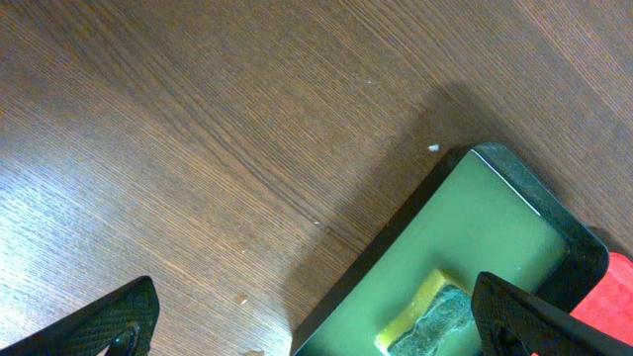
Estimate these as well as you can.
Seen from the wrist camera, the sponge is offset from the fingertips by 0.110 meters to the right.
For pointing at the sponge, the required shift in the wrist image is down.
The approach depth from the fingertips to the sponge is about 0.138 meters.
